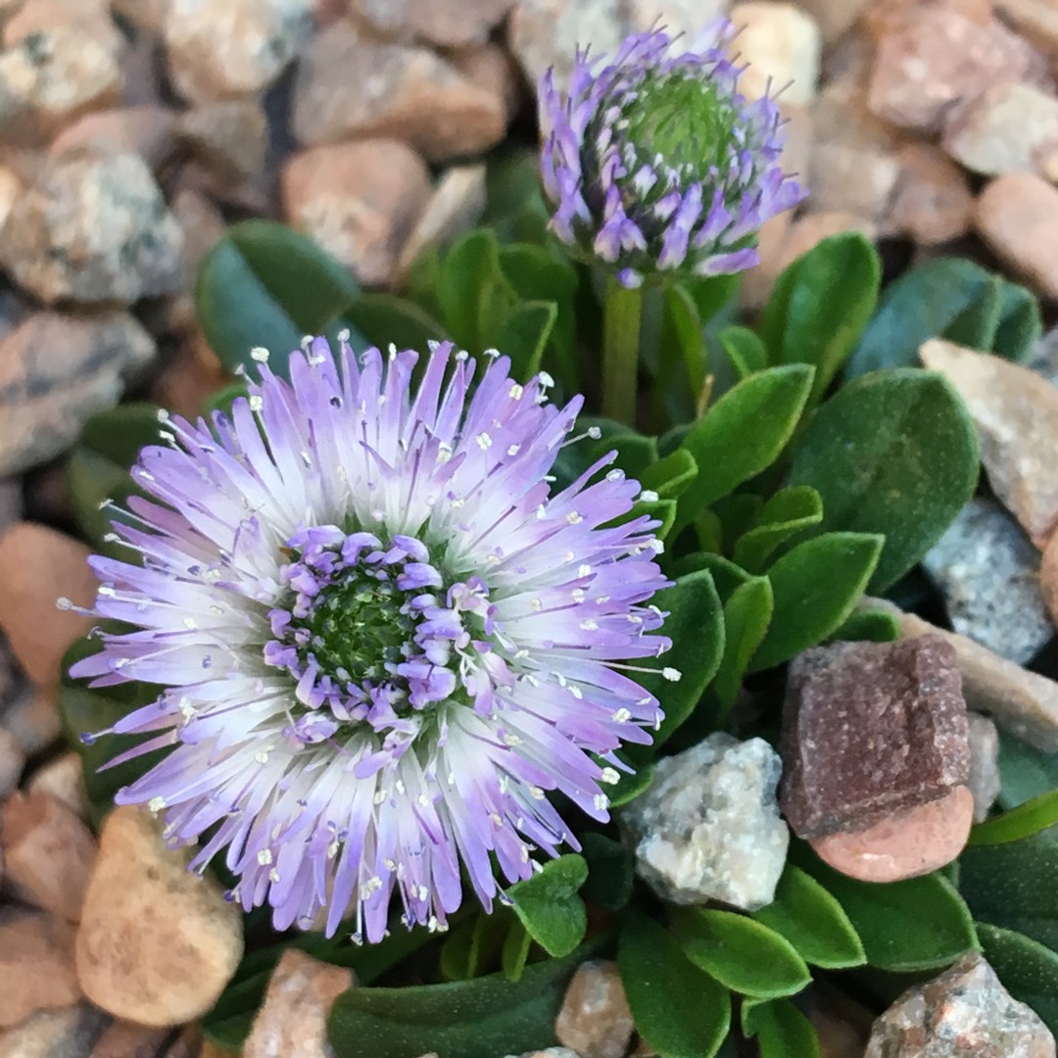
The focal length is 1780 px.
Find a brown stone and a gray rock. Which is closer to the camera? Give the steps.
Brown stone: at (392, 96), depth ~ 9.5 cm
Gray rock: at (711, 824), depth ~ 7.3 cm
Comparison: 7.3 < 9.5
Answer: gray rock
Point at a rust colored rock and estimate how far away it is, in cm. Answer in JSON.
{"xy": [871, 733], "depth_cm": 7.3}
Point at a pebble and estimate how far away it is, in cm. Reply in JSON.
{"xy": [153, 928], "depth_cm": 7.6}
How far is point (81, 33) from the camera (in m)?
0.094
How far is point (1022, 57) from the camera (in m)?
0.096
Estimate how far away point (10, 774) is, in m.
0.085
